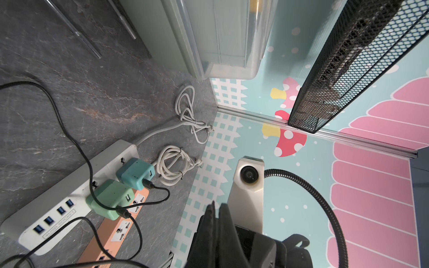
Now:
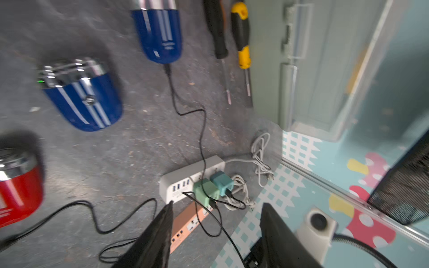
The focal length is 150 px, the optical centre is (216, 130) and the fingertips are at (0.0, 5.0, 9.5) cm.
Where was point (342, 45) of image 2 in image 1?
out of view
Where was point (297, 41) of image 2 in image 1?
out of view
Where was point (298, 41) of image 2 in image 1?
out of view
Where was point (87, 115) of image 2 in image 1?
out of view
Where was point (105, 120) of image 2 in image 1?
out of view
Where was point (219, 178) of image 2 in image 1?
[130, 170]
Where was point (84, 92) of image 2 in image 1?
out of view
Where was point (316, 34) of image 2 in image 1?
out of view
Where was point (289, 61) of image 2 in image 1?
out of view
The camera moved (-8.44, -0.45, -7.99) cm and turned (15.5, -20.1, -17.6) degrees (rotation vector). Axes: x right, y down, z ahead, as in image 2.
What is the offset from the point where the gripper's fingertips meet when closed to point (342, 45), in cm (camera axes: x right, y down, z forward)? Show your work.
In image 1: out of view, so can't triangulate
Depth by eye ≈ 20.7 cm
Right of the camera ≈ 17.5 cm
Down from the camera ≈ -11.0 cm
Offset = (right, down, depth) - fingertips = (17.5, -11.0, 20.7) - (0.0, 5.0, 9.5) = (17.5, -16.0, 11.2) cm
Between the fingers? no
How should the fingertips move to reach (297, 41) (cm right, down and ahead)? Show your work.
In image 1: out of view, so can't triangulate
Depth by eye ≈ 22.7 cm
Right of the camera ≈ 12.3 cm
Down from the camera ≈ -12.6 cm
Offset = (right, down, depth) - fingertips = (12.3, -12.6, 22.7) - (0.0, 5.0, 9.5) = (12.3, -17.6, 13.2) cm
Between the fingers? no
